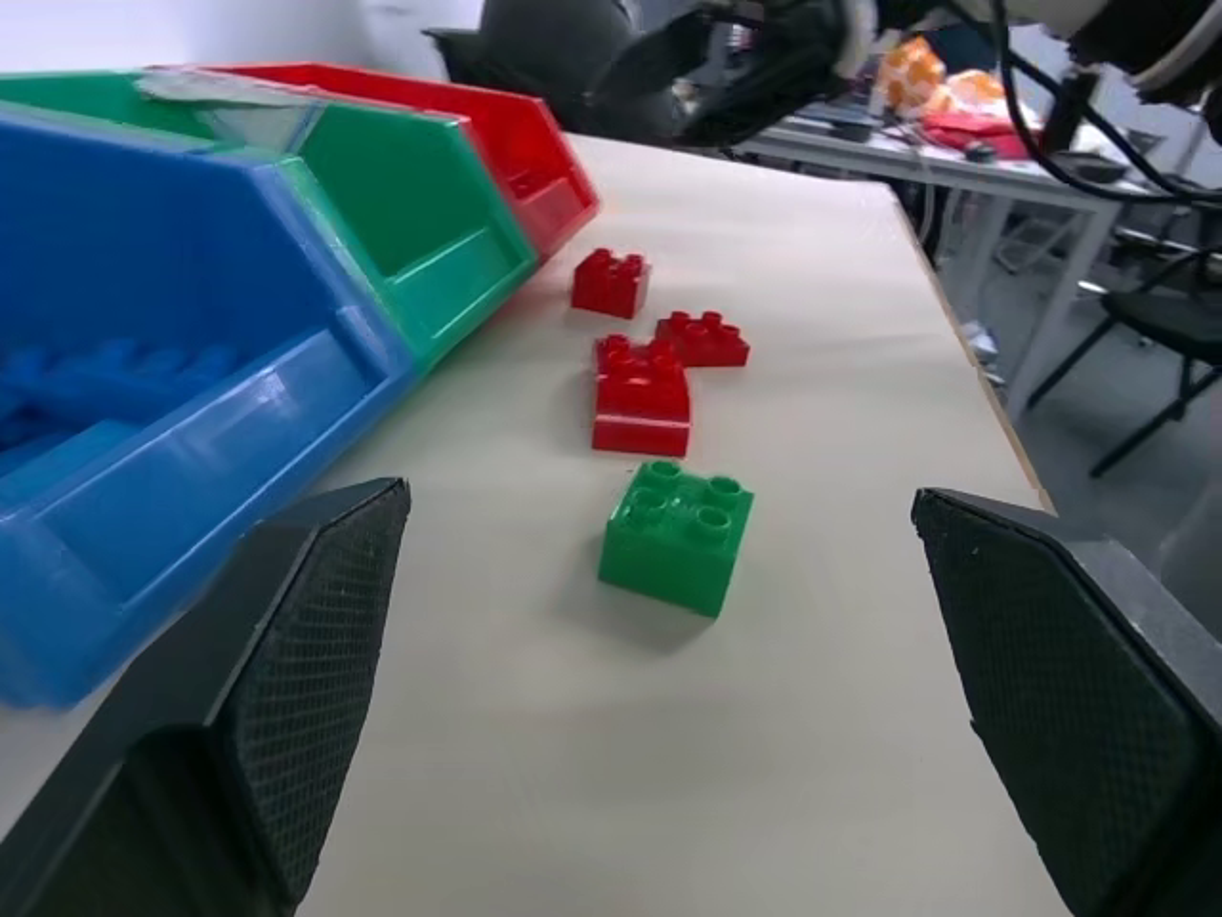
The green block @ (676, 526) measures 1.3 inches across.
Comparing the red block @ (707, 342) with the green block @ (676, 526), the object at greater depth is the red block.
The red block @ (707, 342) and the green block @ (676, 526) sit about 6.0 inches from each other.
